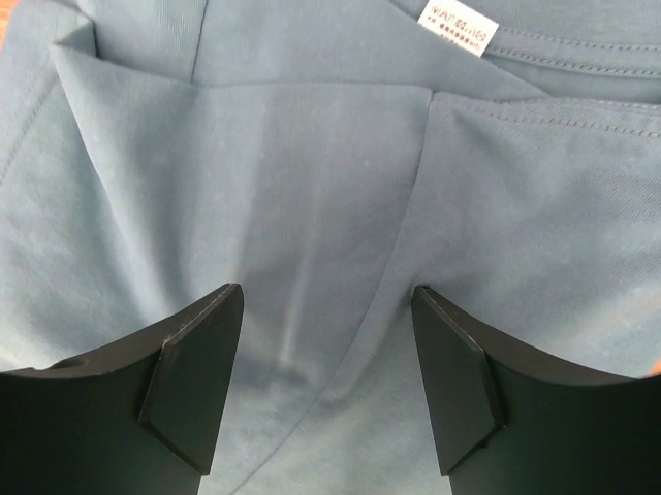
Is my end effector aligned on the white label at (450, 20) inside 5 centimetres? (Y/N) N
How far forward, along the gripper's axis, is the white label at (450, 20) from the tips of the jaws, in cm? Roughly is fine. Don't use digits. six centimetres
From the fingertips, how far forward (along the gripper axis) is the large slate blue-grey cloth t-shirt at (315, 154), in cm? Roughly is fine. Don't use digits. four centimetres
